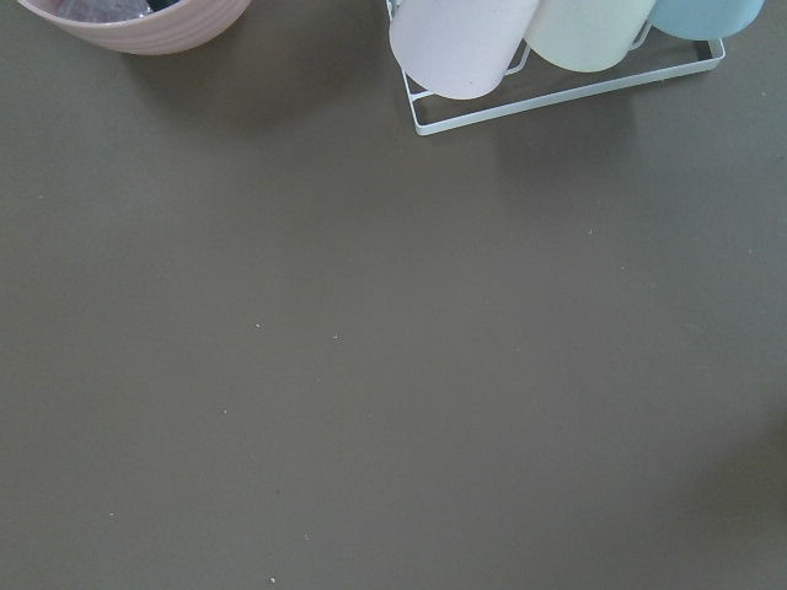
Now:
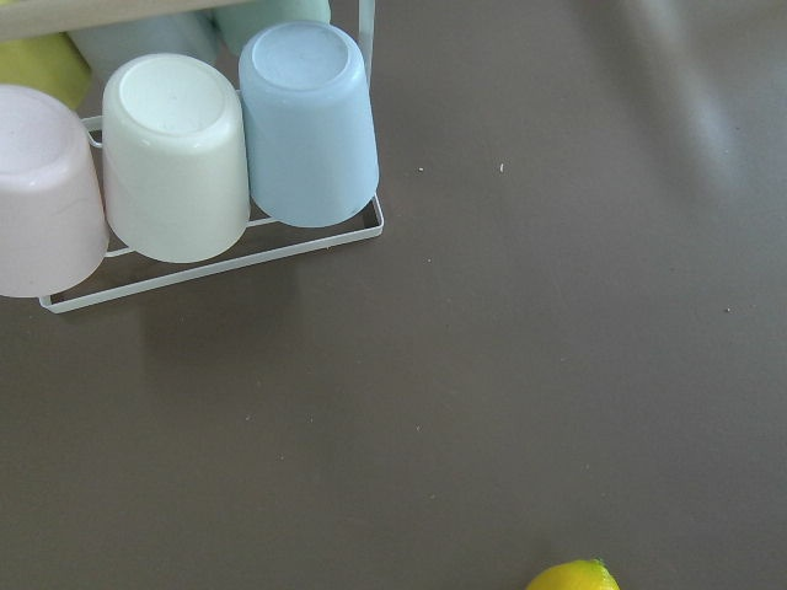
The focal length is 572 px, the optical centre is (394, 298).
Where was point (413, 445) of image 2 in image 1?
[745, 265]
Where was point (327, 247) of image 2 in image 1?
[661, 80]
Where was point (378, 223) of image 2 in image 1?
[713, 55]
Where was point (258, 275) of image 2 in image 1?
[596, 106]
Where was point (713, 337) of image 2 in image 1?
out of view
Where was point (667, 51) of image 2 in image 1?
out of view
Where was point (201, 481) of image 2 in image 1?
[550, 281]
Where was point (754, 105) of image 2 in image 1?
out of view
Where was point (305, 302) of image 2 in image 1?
[641, 132]
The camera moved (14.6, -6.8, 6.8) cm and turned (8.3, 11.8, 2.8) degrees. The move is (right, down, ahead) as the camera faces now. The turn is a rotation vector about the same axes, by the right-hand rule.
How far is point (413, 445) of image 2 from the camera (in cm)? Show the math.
Match in image 1: (745, 265)
Lens distortion: small
With the camera's turn undone = (745, 265) rotated by (-8.3, -11.8, -2.8) degrees = (599, 335)
Parallax in x = 599 − 413 = 186 px
Pixels from centre = 599 − 394 = 205 px
Depth = (focal length × move right − pixels from centre × move ahead) / parallax = (572 × 14.6 − 205 × 6.8) / 186 = (8351.2 − 1394) / 186 = 6957.2 / 186 = 37.4 cm
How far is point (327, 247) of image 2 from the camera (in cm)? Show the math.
Match in image 1: (661, 80)
Lens distortion: small
With the camera's turn undone = (661, 80) rotated by (-8.3, -11.8, -2.8) degrees = (513, 173)
Parallax in x = 513 − 327 = 186 px
Pixels from centre = 513 − 394 = 119 px
Depth = (focal length × move right − pixels from centre × move ahead) / parallax = (572 × 14.6 − 119 × 6.8) / 186 = (8351.2 − 809.2) / 186 = 7542 / 186 = 40.5 cm
